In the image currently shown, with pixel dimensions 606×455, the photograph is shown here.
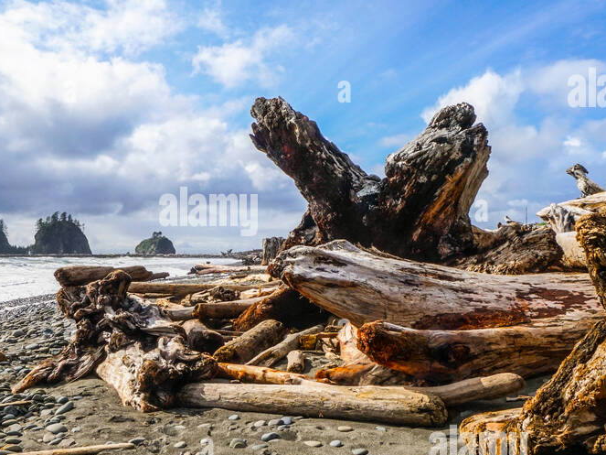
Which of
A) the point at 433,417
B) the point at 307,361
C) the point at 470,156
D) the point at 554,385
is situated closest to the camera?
the point at 554,385

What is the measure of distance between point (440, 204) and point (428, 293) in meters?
3.61

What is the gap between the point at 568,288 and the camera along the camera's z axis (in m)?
6.52

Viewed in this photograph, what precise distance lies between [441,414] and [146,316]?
4.39m

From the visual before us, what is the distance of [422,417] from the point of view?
16.0 ft

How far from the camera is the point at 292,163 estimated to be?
406 inches

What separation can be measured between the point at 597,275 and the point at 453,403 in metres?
2.01

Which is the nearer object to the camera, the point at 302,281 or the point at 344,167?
the point at 302,281

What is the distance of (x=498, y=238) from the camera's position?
9.30 meters

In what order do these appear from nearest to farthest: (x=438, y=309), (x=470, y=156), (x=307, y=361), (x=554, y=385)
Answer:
(x=554, y=385), (x=438, y=309), (x=307, y=361), (x=470, y=156)

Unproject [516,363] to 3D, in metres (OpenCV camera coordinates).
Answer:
(2.24, 1.51, 5.71)

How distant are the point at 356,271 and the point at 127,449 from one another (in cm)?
350

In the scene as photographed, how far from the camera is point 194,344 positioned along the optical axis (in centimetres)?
762

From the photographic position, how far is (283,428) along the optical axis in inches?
188

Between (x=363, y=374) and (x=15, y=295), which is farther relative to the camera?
(x=15, y=295)

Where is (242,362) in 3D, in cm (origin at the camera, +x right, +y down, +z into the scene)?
(-99, 214, 735)

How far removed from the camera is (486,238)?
32.6 ft

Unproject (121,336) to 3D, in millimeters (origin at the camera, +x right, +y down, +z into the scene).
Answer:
(-2714, 1623, 6616)

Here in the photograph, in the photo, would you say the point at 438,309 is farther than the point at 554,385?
Yes

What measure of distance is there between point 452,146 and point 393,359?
5110 millimetres

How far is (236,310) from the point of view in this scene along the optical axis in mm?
9770

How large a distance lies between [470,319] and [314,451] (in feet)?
8.77

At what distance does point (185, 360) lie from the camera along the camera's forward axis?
19.0ft
